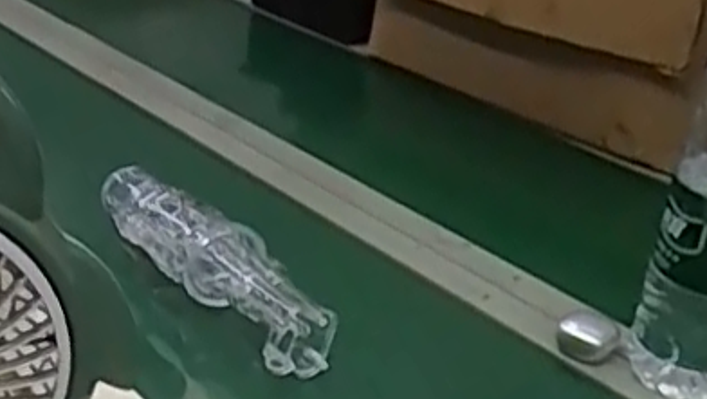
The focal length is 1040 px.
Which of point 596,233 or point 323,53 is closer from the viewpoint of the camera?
point 596,233

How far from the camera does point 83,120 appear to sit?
55.79 inches

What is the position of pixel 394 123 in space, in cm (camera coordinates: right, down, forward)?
(5.5, -10.5, 149.0)

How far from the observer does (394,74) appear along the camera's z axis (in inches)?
57.84

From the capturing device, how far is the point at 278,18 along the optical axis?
1.601m

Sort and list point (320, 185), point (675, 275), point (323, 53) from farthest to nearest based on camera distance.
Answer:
point (323, 53)
point (320, 185)
point (675, 275)

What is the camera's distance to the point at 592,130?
3.965ft

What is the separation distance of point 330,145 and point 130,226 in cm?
78.2

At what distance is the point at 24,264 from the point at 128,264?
0.396m

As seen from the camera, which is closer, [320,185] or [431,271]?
[431,271]

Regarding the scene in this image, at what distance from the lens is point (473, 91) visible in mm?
1350

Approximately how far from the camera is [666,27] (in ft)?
3.583

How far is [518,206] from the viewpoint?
1.303m

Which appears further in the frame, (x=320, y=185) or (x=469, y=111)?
(x=469, y=111)

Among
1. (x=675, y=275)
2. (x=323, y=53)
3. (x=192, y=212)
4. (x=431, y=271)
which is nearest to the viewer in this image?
(x=675, y=275)

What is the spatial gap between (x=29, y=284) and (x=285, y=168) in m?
0.605

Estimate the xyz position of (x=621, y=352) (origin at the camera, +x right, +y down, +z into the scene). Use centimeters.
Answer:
(20.7, 12.0, 82.2)

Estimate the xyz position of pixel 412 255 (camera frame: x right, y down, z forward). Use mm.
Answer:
(54, 53, 984)

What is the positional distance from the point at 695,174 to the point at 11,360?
0.480 metres

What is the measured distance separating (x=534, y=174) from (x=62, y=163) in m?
0.636

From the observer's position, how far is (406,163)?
4.827 ft

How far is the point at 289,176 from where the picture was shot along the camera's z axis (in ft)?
3.720

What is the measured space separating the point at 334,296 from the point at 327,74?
2.069 feet
